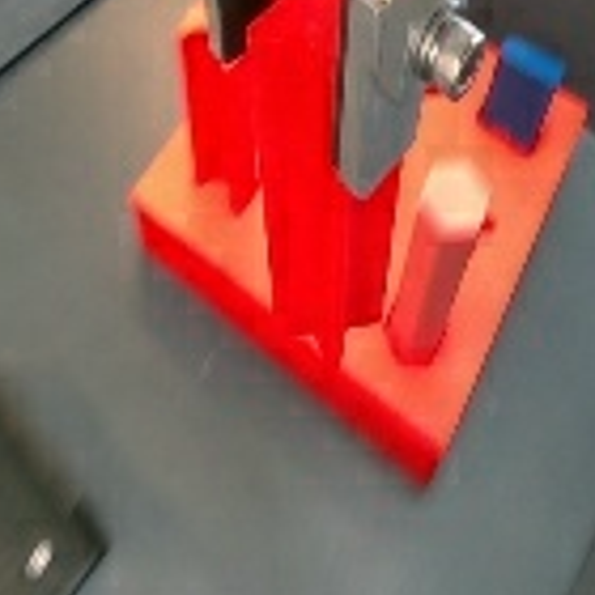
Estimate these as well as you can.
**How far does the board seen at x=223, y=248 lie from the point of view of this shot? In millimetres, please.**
Approx. 418 millimetres.

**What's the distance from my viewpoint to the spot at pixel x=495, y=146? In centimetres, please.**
Approx. 45.6 centimetres.

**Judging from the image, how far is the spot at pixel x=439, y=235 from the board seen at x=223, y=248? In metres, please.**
Approx. 0.156 metres.

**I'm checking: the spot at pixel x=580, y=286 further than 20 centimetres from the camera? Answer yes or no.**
Yes.

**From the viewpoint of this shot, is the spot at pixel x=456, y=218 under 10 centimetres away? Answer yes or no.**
No.

